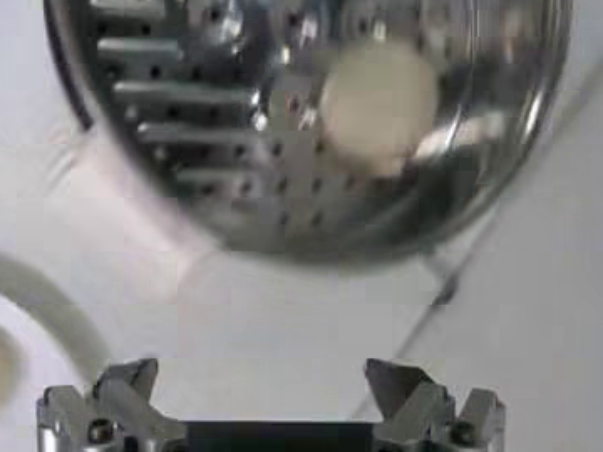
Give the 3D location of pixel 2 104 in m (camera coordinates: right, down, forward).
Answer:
(-0.233, -0.095, 0.404)

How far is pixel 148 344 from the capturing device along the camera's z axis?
0.460 metres

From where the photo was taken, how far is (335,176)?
0.366m

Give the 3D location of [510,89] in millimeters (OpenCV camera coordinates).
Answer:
(130, -86, 364)

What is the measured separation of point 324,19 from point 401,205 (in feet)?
0.425

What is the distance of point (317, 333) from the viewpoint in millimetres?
531

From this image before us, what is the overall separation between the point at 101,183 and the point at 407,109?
18.4 cm

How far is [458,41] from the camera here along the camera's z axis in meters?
0.400

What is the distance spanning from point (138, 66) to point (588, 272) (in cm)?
57.5

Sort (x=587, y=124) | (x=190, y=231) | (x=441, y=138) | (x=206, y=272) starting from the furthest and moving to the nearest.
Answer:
(x=587, y=124), (x=206, y=272), (x=441, y=138), (x=190, y=231)

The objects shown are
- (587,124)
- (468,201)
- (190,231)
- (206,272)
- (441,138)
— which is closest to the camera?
(190,231)

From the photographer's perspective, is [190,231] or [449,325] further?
[449,325]

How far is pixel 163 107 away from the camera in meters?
0.319

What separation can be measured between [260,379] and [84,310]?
0.174 m

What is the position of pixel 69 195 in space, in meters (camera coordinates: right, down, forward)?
(-0.112, -0.015, 0.253)

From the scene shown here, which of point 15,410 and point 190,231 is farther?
point 15,410

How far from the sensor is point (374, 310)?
55.7cm

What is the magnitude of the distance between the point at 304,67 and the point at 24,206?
24.4 cm

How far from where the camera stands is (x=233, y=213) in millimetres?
341

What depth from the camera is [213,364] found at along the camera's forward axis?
1.595 feet

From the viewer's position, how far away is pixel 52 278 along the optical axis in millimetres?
424

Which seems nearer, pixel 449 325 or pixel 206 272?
pixel 206 272

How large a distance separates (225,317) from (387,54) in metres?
0.269
